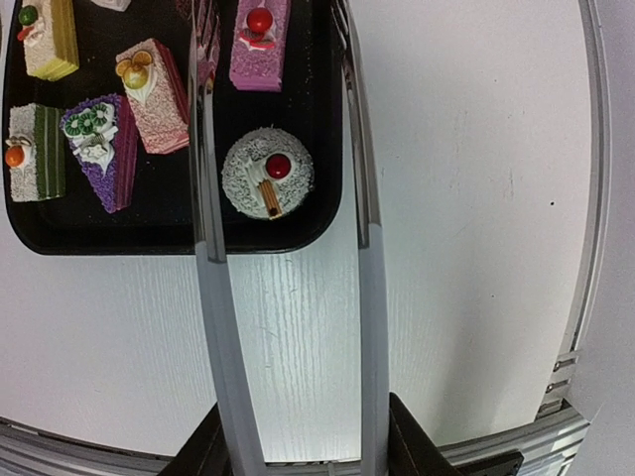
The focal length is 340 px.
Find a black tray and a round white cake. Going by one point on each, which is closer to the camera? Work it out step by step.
Black tray: pixel (69, 225), depth ≈ 20.8 cm
Round white cake: pixel (261, 148), depth ≈ 17.7 cm
Comparison: 17.7 < 20.8
Answer: round white cake
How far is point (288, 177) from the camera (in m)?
0.178
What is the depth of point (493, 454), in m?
0.278
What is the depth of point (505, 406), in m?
0.268
